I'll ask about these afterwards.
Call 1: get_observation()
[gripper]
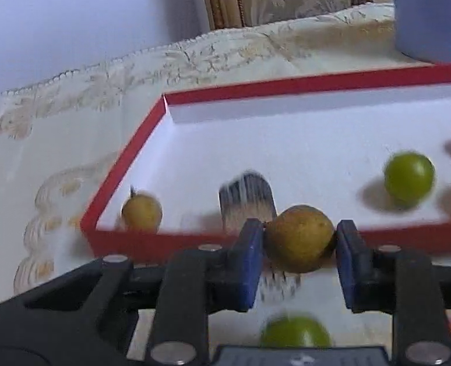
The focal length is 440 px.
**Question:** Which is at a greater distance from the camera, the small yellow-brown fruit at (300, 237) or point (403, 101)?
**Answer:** point (403, 101)

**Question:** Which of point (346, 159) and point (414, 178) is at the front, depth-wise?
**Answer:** point (414, 178)

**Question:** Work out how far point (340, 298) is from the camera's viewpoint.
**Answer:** around 8.9 inches

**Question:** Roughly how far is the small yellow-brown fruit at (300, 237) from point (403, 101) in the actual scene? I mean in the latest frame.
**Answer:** around 10.3 inches

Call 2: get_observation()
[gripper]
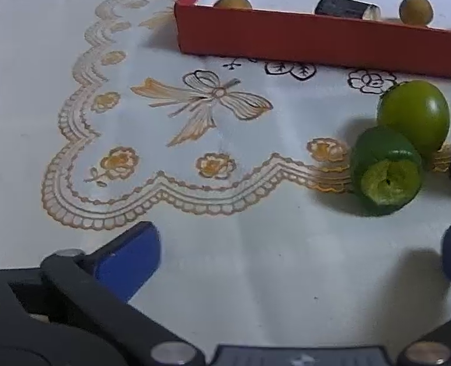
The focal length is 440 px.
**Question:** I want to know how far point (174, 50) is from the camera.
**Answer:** around 10.8 inches

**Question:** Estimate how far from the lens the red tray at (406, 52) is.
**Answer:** around 8.9 inches

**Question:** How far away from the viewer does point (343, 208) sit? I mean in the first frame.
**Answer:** around 11.0 inches

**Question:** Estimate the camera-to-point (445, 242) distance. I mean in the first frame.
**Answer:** around 8.5 inches

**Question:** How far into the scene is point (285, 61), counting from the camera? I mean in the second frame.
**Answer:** around 10.0 inches

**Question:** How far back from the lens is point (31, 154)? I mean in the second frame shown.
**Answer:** around 8.2 inches

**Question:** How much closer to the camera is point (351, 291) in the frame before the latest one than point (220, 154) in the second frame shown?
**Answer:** 3.8 inches

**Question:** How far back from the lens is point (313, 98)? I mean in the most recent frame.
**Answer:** around 8.9 inches

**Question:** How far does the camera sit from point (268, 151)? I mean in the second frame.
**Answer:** around 7.8 inches

